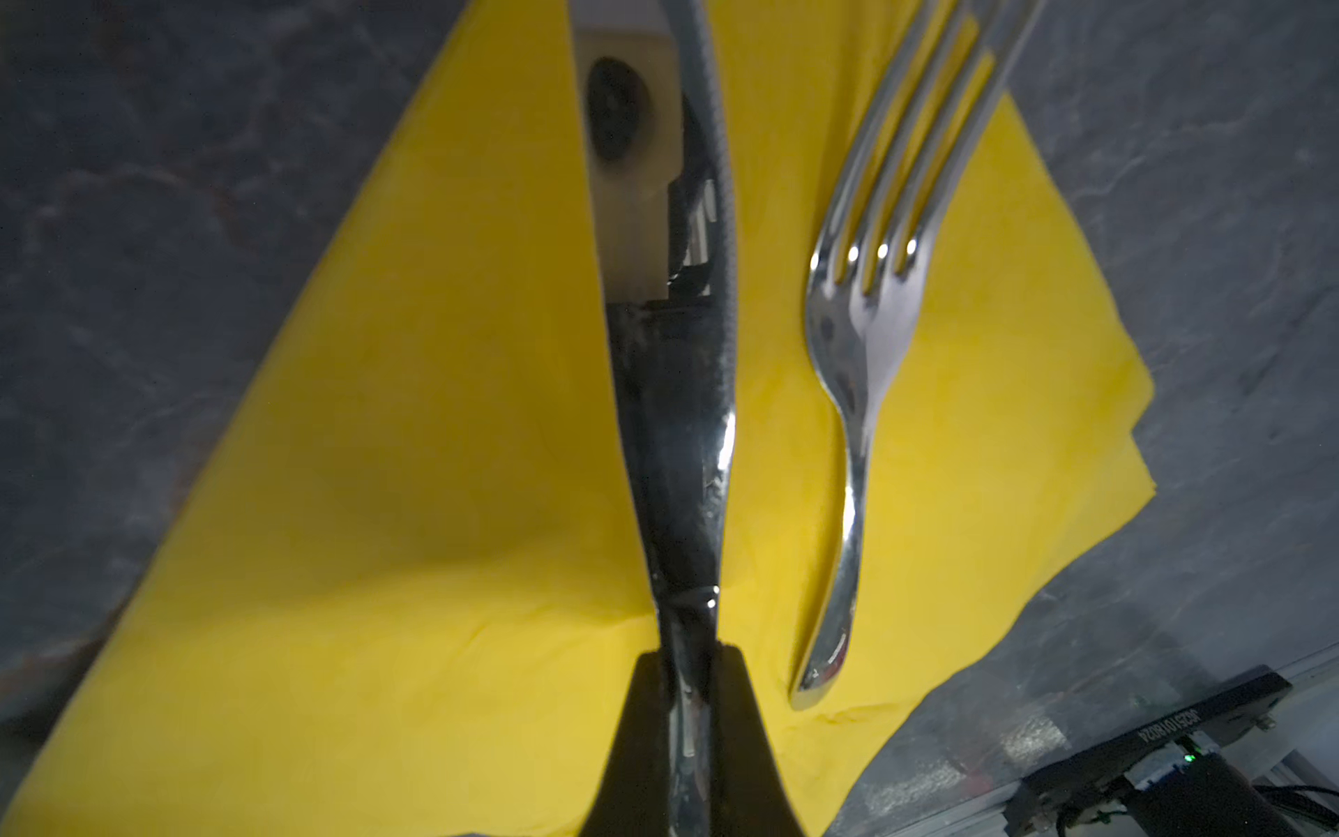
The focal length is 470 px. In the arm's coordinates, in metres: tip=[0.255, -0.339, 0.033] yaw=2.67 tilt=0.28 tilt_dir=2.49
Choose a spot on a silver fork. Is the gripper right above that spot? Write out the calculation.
Silver fork: at (856, 434)
Where the gripper would land: (652, 613)
Offset right in the image ≈ 0.041 m
Offset up in the image ≈ 0.040 m
Image right, in the arm's axes = (cos(yaw), sin(yaw)) = (cos(2.67), sin(2.67)) = (-0.891, 0.454)
Image up, in the arm's axes = (-sin(yaw), cos(yaw)) = (-0.454, -0.891)
Move = offset right × image right + offset up × image up = 0.041 × (-0.891, 0.454) + 0.040 × (-0.454, -0.891) = (-0.055, -0.017) m
Target = tip + move = (0.255, -0.339) + (-0.055, -0.017) = (0.200, -0.356) m
Distance to move = √((-0.055)² + (-0.017)²) = 0.058 m
Lined up (within 0.02 m)? 0.058 ≥ 0.02, so no
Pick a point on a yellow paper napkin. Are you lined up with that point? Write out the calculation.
Yellow paper napkin: at (434, 506)
Where the gripper would land: (652, 613)
Offset right in the image ≈ -0.038 m
Offset up in the image ≈ 0.037 m
Image right, in the arm's axes = (cos(yaw), sin(yaw)) = (cos(2.67), sin(2.67)) = (-0.891, 0.454)
Image up, in the arm's axes = (-sin(yaw), cos(yaw)) = (-0.454, -0.891)
Move = offset right × image right + offset up × image up = -0.038 × (-0.891, 0.454) + 0.037 × (-0.454, -0.891) = (0.017, -0.050) m
Target = tip + move = (0.255, -0.339) + (0.017, -0.050) = (0.272, -0.389) m
Distance to move = √(0.017² + (-0.050)²) = 0.053 m
Lined up (within 0.02 m)? 0.053 ≥ 0.02, so no
